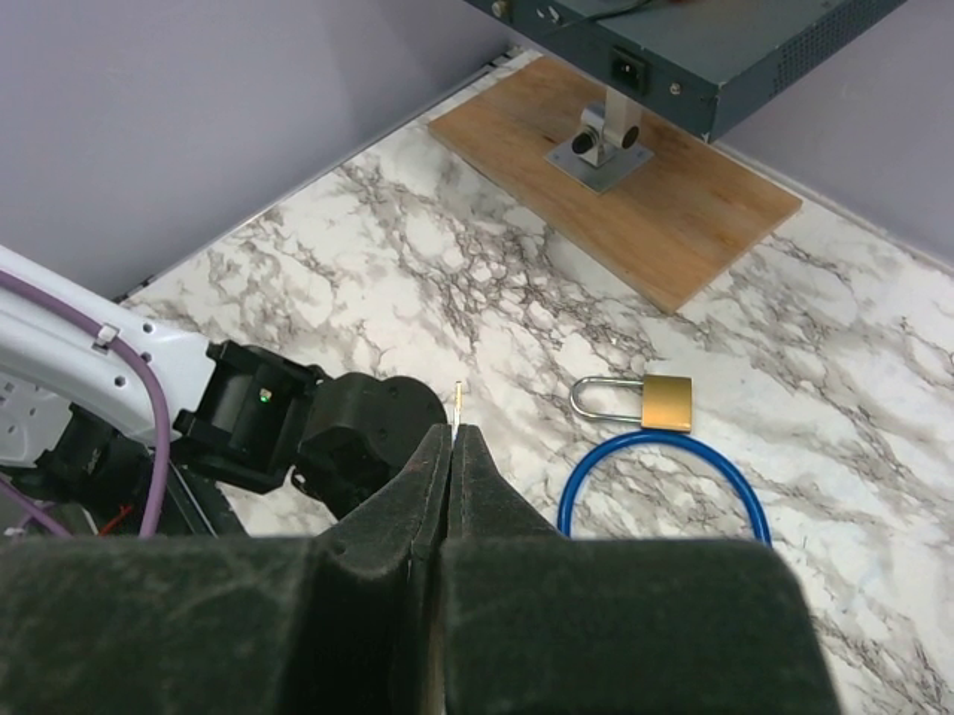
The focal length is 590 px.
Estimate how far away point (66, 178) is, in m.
0.646
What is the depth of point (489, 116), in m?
0.806
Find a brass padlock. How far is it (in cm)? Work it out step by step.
Location: (667, 395)
Endpoints: (571, 403), (690, 403)
Size in pixels = 690 - 571 = 119 px
Real size ≈ 11.2 cm
Distance = focal length · real size / size in pixels = 590 · 11.2 / 119 = 55.5 cm
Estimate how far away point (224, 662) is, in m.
0.030
